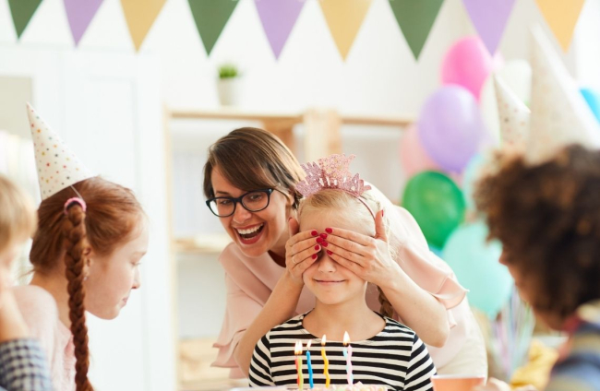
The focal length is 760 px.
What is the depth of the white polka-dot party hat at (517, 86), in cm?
355.3
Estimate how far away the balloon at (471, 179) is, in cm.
363.8
